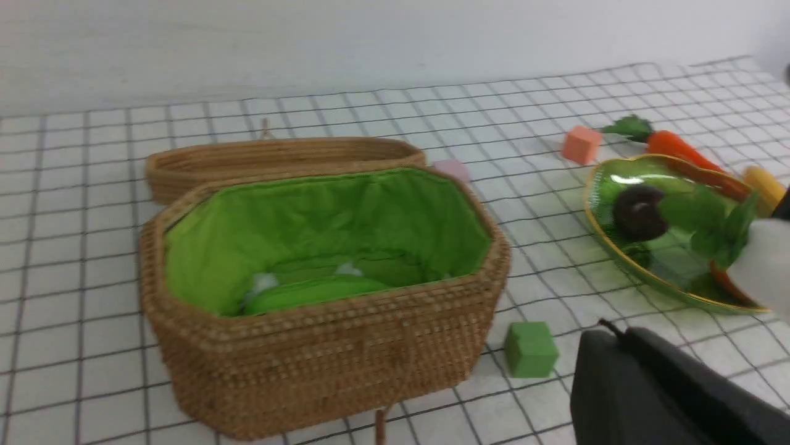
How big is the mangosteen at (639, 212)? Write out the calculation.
Real size ≈ 6.2 cm
Endpoints: (636, 185), (643, 241)
Apparent size = √((643 - 636)² + (241 - 185)²) = 56 px
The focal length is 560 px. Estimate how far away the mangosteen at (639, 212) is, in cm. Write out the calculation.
Depth = focal length · real size / apparent size = 560 · 6.2 / 56 = 62.0 cm
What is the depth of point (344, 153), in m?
0.647
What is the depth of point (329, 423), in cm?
44.8
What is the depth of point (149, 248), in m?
0.406
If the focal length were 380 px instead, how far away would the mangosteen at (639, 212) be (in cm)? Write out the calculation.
Depth = focal length · real size / apparent size = 380 · 6.2 / 56 = 42.1 cm
